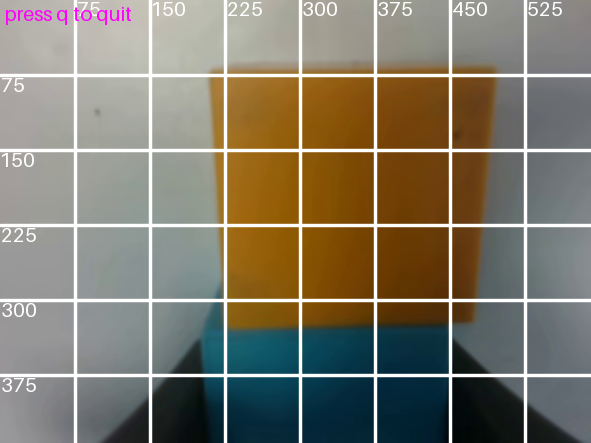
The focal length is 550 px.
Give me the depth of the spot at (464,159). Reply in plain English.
Relative to the camera, the spot at (464,159) sits at a depth of 8.8 centimeters.

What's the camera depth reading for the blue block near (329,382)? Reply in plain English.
The distance from the camera to the blue block near (329,382) comes out to 9.9 centimeters.

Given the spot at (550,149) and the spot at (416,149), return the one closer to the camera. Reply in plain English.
Between the spot at (550,149) and the spot at (416,149), the lens is nearest to the spot at (416,149).

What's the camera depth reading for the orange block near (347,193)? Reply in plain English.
The camera depth at the orange block near (347,193) is 8.9 centimeters.

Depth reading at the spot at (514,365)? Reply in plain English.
The z-distance from the camera to the spot at (514,365) is 12.8 centimeters.

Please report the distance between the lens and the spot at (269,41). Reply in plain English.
The depth of the spot at (269,41) is 10.4 centimeters.

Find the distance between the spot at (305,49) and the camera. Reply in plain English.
The distance from the camera to the spot at (305,49) is 10.6 centimeters.

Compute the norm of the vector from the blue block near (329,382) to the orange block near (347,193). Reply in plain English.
The blue block near (329,382) and the orange block near (347,193) are 3.5 centimeters apart.

